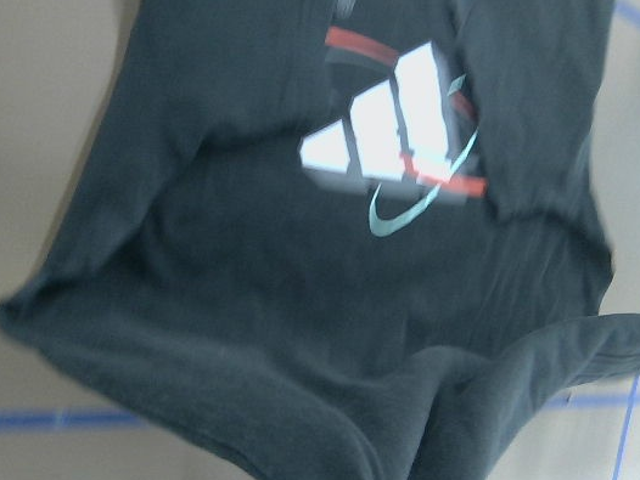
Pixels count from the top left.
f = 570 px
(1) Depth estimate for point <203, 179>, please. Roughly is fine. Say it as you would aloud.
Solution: three hundred seventy millimetres
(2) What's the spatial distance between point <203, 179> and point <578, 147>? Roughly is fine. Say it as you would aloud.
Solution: three hundred eighty-two millimetres
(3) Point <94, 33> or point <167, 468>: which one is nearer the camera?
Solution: point <94, 33>
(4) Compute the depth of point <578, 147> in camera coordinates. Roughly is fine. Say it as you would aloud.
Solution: five hundred fifty-six millimetres
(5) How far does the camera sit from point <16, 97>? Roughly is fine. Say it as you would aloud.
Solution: three hundred fifteen millimetres
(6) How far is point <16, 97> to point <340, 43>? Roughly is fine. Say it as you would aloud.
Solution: two hundred fourteen millimetres
